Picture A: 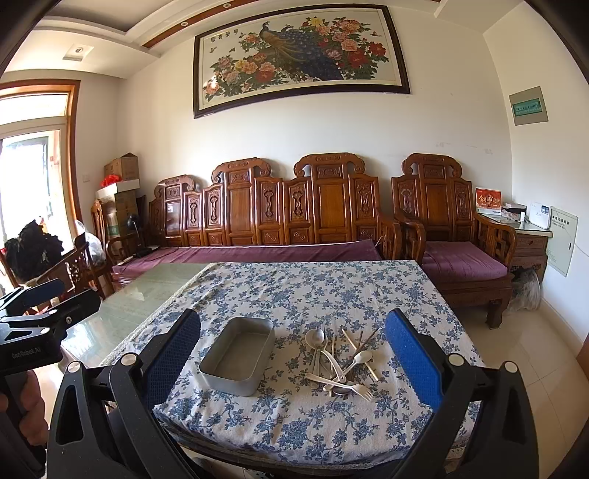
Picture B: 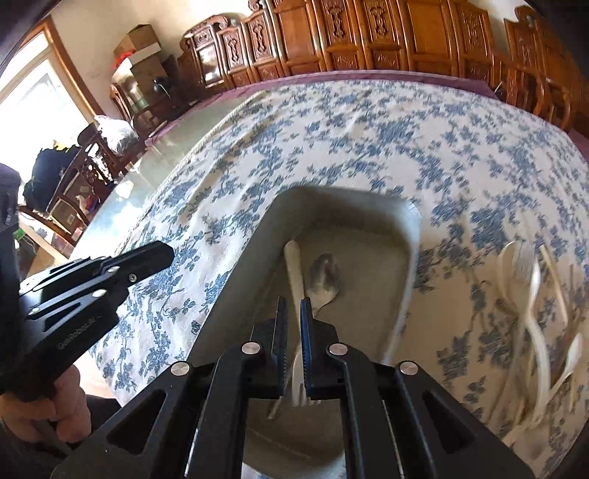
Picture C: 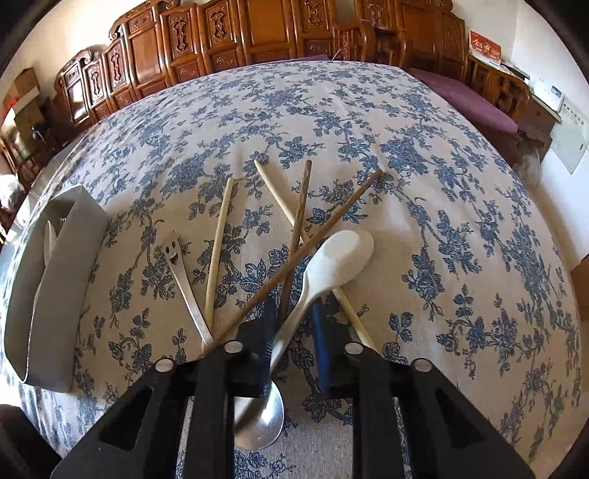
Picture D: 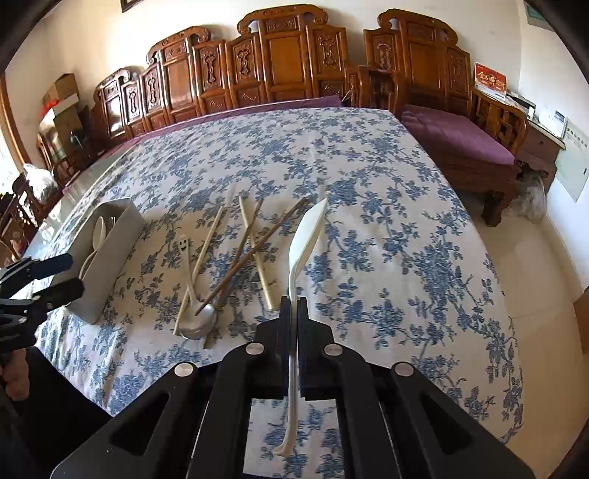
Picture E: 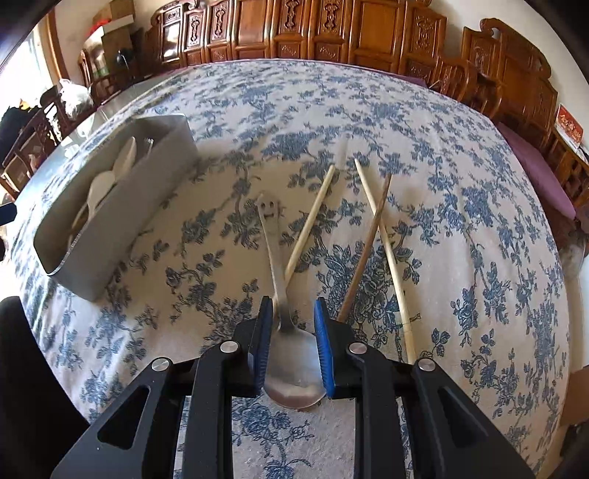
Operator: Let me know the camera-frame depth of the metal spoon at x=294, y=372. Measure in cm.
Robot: 11.7
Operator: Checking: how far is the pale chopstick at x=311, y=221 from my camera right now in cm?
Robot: 17.6
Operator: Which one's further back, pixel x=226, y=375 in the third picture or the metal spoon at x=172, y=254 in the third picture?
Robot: metal spoon at x=172, y=254 in the third picture
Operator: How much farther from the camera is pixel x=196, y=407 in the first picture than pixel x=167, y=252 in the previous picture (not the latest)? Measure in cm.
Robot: 5.9
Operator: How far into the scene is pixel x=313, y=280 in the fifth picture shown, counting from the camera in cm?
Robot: 15.5
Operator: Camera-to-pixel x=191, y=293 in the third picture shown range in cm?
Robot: 14.2
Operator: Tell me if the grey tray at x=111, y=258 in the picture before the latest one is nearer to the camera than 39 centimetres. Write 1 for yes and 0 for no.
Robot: 1
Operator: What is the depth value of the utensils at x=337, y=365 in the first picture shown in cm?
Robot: 42.5
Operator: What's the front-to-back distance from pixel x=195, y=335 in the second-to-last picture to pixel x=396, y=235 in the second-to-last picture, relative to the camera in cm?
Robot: 6.0
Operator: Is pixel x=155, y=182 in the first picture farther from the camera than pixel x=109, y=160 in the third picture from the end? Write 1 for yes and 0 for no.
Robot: 1
